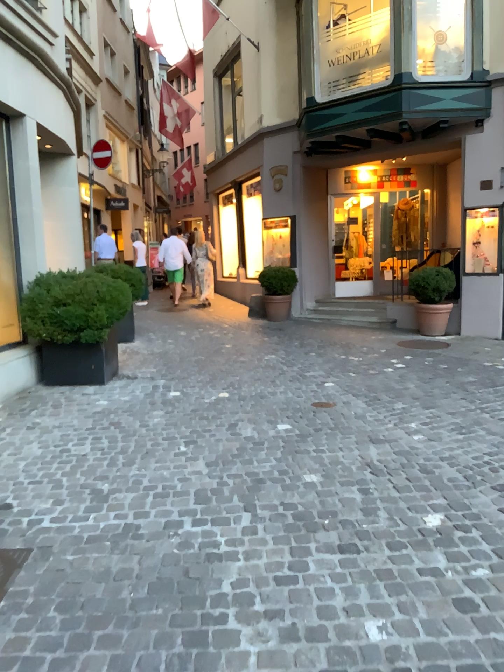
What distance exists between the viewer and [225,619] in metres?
2.02

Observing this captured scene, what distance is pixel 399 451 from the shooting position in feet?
12.0

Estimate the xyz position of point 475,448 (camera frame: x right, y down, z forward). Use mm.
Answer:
(1466, 786, 3682)

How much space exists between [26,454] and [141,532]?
1412mm

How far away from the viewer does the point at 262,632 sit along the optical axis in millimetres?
1940

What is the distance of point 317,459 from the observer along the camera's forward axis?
3.52m

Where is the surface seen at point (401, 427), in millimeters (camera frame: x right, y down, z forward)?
(1098, 723, 4102)

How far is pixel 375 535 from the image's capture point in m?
2.58

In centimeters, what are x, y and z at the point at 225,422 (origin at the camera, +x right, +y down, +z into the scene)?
(-19, 71, 427)

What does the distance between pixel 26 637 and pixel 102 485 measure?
4.10 ft

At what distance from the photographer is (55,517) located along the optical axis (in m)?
2.81

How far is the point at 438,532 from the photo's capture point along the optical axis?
2.60 metres

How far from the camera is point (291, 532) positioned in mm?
2609

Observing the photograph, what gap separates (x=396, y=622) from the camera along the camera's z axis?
199 cm

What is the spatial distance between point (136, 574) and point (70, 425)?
2109 mm

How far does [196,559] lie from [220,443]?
1437 mm
